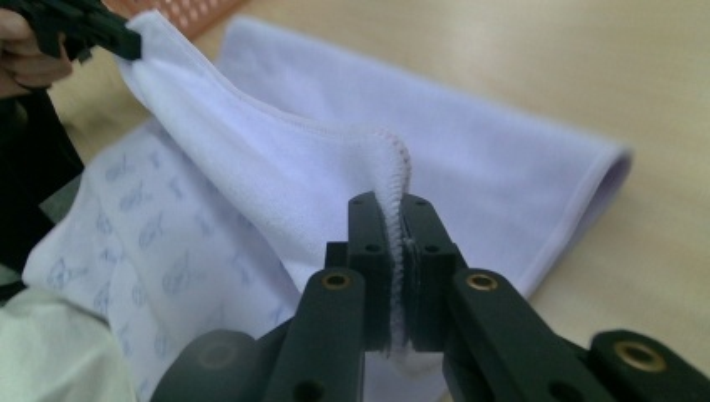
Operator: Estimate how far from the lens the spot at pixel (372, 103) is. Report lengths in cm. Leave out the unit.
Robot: 27.2
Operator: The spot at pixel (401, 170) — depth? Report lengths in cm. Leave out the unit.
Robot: 10.5
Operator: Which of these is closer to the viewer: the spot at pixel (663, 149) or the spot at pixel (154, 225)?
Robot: spot at pixel (663, 149)
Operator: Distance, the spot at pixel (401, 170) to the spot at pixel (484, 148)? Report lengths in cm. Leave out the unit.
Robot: 13.2
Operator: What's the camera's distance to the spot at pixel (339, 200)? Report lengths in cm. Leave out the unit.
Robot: 14.2
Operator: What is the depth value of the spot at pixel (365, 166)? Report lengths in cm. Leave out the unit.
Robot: 12.3
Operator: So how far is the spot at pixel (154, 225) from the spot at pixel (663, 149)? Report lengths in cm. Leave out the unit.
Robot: 31.9
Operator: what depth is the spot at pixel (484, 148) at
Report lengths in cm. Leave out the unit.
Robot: 21.8
